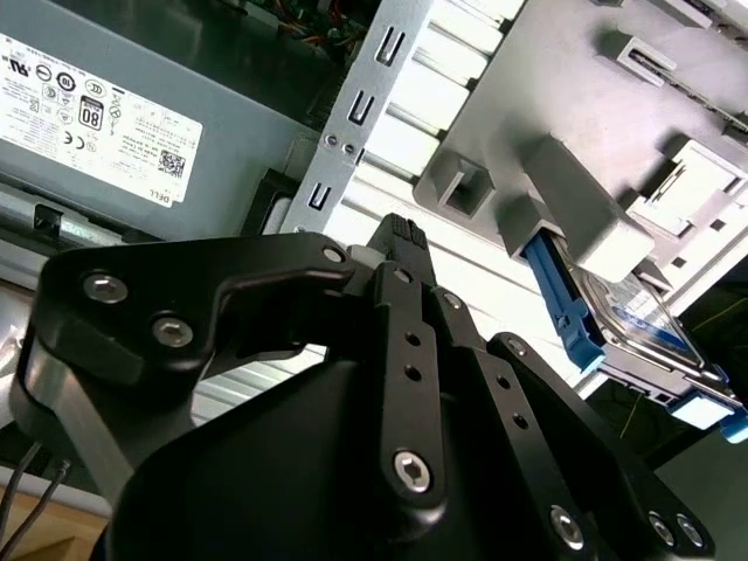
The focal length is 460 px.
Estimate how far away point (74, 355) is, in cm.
6.8
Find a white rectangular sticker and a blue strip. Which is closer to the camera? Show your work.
White rectangular sticker: pixel (63, 113), depth ≈ 18.2 cm
Blue strip: pixel (567, 310), depth ≈ 26.6 cm
Compare the depths: 18.2 < 26.6
Answer: white rectangular sticker
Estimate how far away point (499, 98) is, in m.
0.317
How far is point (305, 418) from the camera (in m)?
0.074
